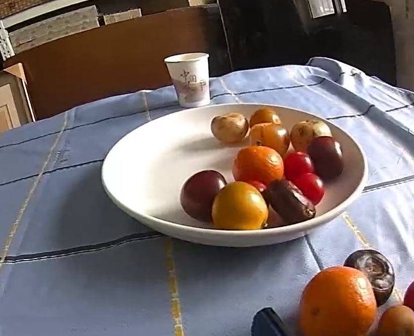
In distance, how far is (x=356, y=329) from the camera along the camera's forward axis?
0.133 meters

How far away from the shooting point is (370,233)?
237 mm

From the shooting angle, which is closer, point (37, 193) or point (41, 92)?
point (37, 193)

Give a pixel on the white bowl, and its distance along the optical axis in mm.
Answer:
(154, 156), 352 mm

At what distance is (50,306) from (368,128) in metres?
0.445

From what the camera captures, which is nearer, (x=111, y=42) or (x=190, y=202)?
(x=190, y=202)

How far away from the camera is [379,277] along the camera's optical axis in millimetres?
174

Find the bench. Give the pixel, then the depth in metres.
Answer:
[78, 286], 0.207 metres

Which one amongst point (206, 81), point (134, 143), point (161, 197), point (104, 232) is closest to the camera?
point (104, 232)

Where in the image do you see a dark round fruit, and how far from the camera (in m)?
(373,267), 0.181 m

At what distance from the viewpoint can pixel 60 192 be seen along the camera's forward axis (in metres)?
0.328

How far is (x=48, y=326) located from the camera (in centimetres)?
17.4

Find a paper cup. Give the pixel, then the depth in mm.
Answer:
[188, 80], 498 mm

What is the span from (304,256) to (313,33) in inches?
52.66

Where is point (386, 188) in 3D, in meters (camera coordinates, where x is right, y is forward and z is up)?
(0.190, 0.288, -0.011)

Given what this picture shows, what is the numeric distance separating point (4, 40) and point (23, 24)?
107mm

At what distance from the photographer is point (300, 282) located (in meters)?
0.200

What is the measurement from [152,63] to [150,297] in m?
1.210

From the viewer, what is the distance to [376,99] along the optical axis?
1.669ft

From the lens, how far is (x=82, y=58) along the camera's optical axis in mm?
1182

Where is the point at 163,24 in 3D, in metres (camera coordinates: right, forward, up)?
(-0.148, 1.220, 0.613)
